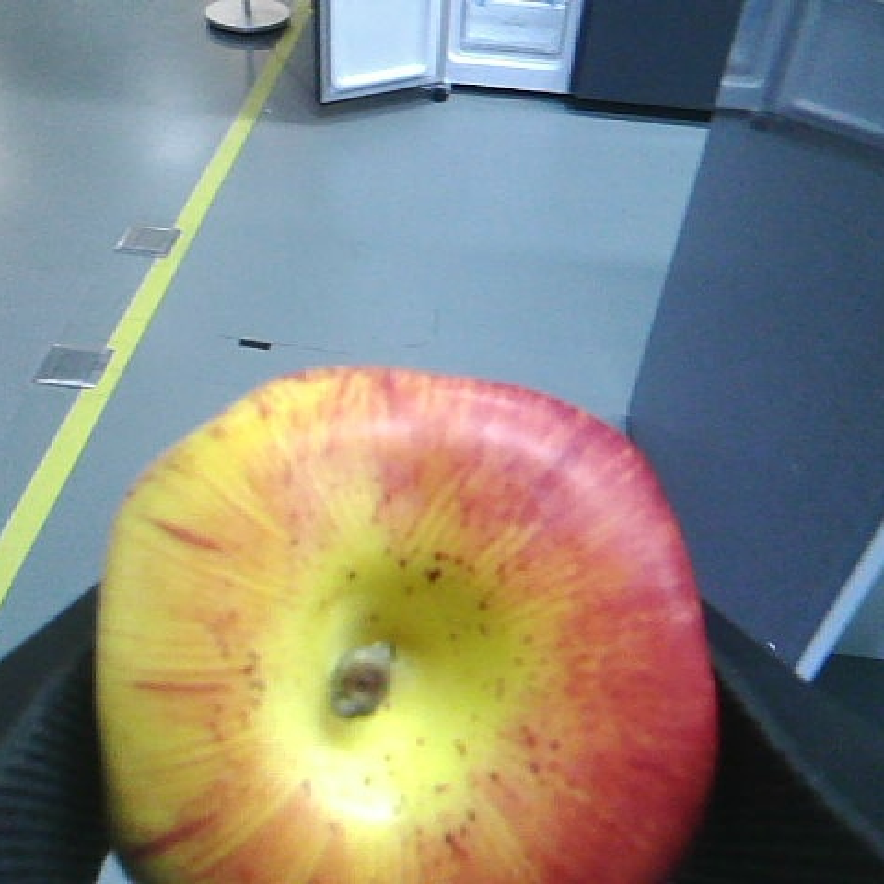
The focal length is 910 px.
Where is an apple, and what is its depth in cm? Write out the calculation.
Location: (404, 654)
Opposite edges: (100, 626), (702, 626)
Size in the image = 702 − 100 = 602 px
Actual size ≈ 6.0 cm
Distance = focal length × actual size / size in the image = 910 × 6.0 / 602 = 9.1 cm
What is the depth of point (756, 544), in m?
0.963
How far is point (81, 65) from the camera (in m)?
2.756
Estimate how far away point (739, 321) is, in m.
1.076
